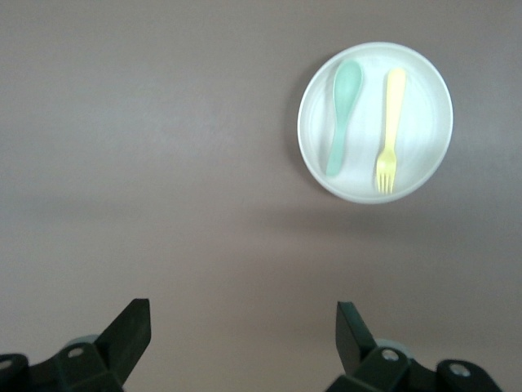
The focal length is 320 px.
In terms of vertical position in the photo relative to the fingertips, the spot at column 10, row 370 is further down.
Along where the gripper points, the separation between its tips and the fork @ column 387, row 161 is 0.275 metres.
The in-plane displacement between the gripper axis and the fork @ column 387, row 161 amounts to 0.178 metres right and 0.091 metres up.
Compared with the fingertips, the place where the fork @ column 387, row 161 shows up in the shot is higher.
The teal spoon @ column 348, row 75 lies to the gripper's right.
